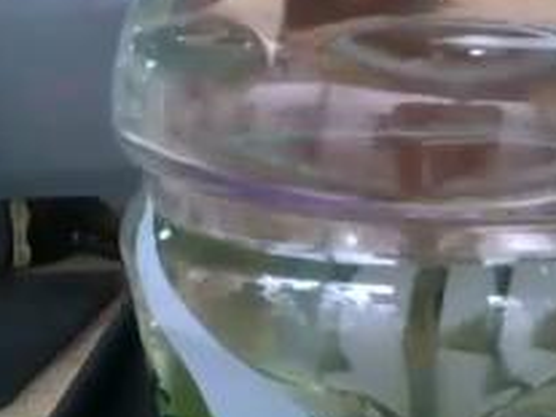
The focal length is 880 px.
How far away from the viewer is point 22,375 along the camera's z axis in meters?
0.49

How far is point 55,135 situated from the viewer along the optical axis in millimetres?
476

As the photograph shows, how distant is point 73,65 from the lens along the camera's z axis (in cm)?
46.9

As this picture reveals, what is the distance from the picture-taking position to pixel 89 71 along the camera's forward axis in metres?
0.47
